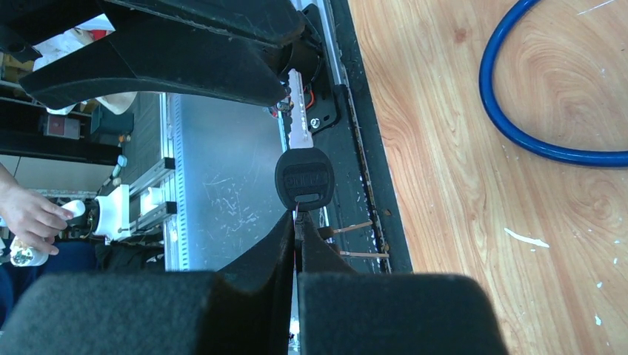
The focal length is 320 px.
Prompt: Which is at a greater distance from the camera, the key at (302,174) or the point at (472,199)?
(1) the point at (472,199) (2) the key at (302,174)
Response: 1

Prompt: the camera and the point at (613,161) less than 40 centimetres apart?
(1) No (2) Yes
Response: 2

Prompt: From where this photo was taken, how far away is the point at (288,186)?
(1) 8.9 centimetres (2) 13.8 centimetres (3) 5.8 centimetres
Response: 2

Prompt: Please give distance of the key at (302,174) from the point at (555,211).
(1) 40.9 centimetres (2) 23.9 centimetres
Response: 2

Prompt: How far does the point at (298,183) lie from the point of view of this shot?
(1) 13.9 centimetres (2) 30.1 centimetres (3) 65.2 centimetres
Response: 1

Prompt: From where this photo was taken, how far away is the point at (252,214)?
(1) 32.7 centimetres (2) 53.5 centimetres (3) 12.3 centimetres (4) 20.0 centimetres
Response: 2

